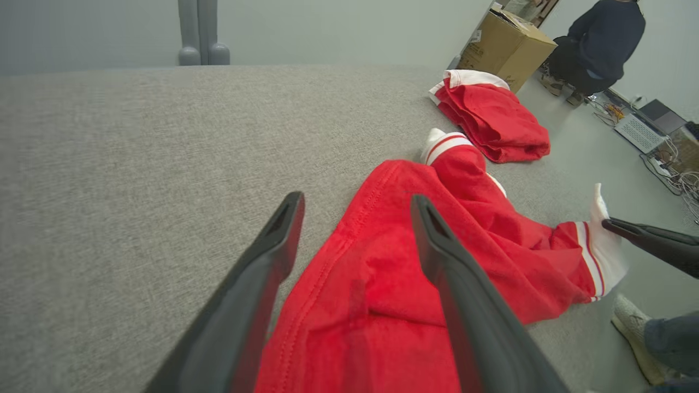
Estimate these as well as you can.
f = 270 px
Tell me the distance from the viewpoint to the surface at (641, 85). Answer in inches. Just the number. 88.8
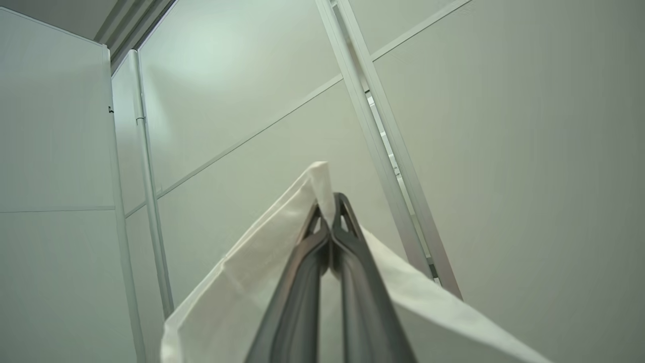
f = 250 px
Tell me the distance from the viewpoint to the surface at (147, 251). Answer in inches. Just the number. 30.6
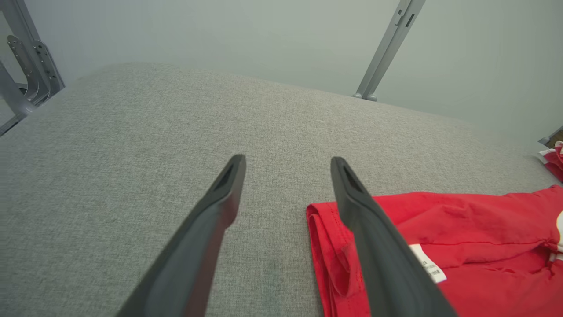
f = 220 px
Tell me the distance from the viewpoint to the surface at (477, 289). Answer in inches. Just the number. 6.7
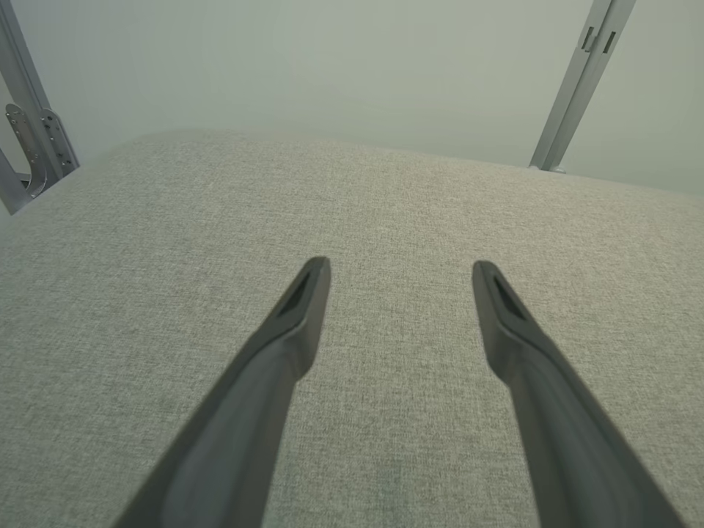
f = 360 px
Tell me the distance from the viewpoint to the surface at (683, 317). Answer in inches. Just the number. 8.9
